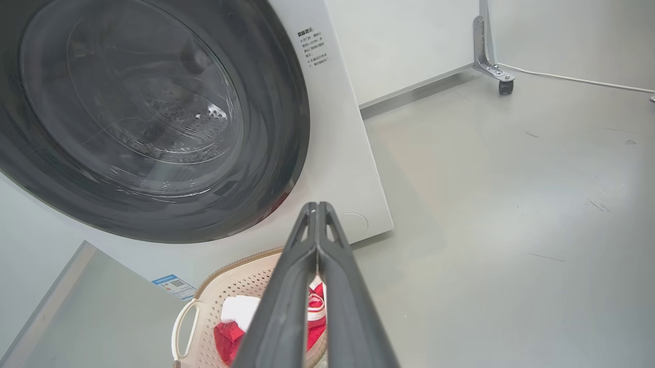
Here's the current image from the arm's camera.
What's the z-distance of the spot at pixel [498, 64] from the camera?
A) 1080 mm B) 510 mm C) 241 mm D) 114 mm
A
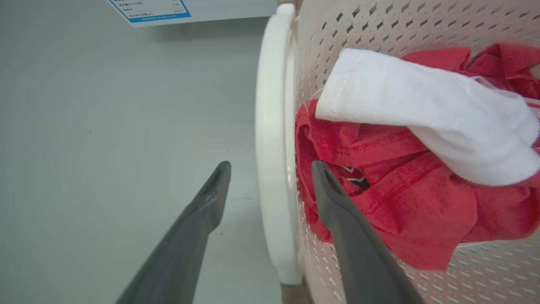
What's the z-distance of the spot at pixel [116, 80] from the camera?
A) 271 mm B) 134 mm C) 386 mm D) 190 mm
A
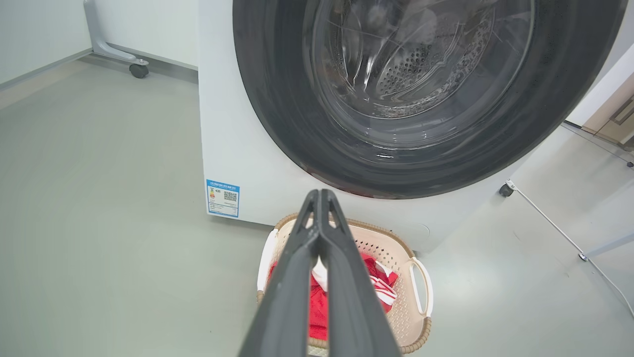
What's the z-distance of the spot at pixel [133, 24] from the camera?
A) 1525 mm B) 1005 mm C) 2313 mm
B
